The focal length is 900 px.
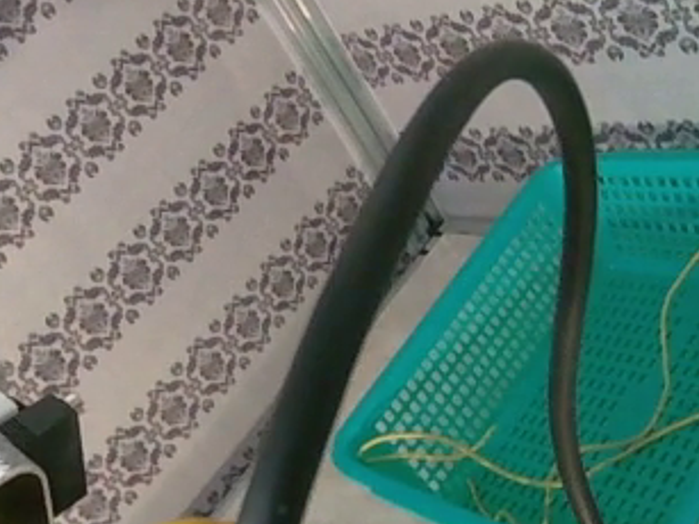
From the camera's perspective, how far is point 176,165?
85.8 cm

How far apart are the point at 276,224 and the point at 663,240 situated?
0.370m

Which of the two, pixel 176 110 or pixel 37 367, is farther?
pixel 176 110

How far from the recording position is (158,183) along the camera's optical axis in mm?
846

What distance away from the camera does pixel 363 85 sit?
0.967 metres

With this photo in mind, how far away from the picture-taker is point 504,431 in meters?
0.752

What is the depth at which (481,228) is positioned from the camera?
1004 millimetres

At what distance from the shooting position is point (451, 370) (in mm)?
740

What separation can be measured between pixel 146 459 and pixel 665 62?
57.9cm

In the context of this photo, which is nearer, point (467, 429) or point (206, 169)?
point (467, 429)

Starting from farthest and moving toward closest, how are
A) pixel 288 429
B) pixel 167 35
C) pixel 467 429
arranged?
pixel 167 35
pixel 467 429
pixel 288 429

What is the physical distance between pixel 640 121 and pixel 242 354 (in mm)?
437

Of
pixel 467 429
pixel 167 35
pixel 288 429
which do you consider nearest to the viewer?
pixel 288 429

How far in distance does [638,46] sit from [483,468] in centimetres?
35.3

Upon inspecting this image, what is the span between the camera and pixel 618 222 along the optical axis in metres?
0.809

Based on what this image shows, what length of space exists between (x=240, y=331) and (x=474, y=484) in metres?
0.309

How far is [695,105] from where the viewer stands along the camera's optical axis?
2.472 feet

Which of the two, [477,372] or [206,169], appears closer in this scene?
[477,372]

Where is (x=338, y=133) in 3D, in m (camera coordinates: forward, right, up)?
(0.991, -0.015, 0.141)

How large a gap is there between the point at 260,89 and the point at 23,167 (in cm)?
27.0

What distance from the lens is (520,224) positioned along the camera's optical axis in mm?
786

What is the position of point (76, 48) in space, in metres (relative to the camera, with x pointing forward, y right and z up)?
(0.773, -0.245, 0.192)

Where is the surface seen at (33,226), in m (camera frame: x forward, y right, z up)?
(0.765, -0.281, 0.031)
